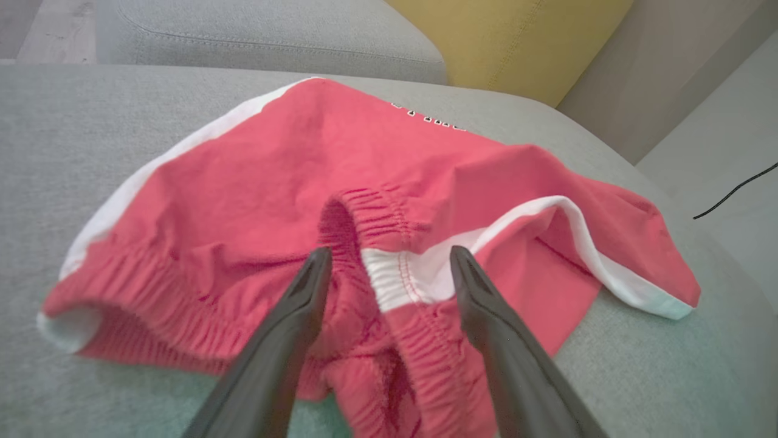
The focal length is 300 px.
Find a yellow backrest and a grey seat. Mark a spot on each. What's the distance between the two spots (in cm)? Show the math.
Yellow backrest: pixel (519, 46), depth ≈ 55.6 cm
Grey seat: pixel (344, 37), depth ≈ 46.2 cm
Gap across the image ≈ 32.3 cm
Depth gap = 55.6 - 46.2 = 9.4 cm
Distance = sqrt(gap across the image^2 + depth gap^2) = sqrt(32.3^2 + 9.4^2) = 33.6 cm
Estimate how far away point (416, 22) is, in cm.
70.8
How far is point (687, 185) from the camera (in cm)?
78.4
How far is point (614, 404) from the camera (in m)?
0.149
